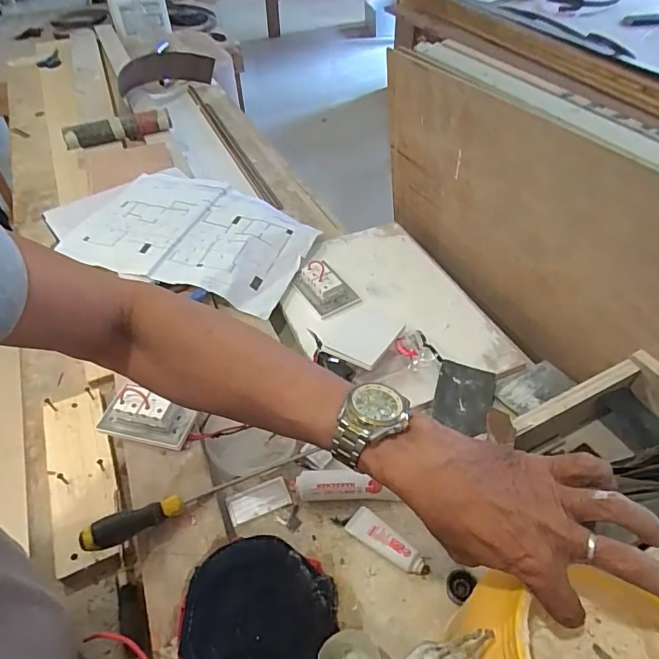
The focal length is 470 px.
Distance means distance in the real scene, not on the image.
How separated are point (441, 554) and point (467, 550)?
0.872 ft

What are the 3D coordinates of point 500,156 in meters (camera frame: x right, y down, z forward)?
(0.255, -0.257, 0.707)

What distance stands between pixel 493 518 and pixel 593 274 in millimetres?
504

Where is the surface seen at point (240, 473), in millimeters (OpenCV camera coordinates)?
(-116, 187, 606)

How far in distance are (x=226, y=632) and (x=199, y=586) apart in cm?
5.2

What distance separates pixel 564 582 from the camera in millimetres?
299

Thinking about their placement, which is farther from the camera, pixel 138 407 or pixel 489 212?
pixel 489 212

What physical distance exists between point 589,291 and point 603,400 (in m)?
0.175

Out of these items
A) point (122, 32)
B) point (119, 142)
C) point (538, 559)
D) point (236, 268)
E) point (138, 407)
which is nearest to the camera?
point (538, 559)

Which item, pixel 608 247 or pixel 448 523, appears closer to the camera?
pixel 448 523

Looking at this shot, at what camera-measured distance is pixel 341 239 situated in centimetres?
92.4

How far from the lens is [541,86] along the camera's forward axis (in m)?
0.742

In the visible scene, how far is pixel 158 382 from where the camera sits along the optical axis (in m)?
0.364

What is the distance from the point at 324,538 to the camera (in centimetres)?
56.2

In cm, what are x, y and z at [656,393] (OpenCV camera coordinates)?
(42.6, 8.4, 61.0)

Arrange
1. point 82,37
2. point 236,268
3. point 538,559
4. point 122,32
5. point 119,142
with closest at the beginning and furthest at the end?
point 538,559 < point 236,268 < point 119,142 < point 82,37 < point 122,32

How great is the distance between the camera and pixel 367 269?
0.858 m

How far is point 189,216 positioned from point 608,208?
68.5 centimetres

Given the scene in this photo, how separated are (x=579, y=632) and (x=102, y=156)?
130.1 centimetres

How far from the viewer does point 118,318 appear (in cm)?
34.1

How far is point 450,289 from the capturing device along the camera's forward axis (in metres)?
0.835

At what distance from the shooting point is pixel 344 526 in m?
0.567

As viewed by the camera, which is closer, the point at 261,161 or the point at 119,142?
the point at 119,142
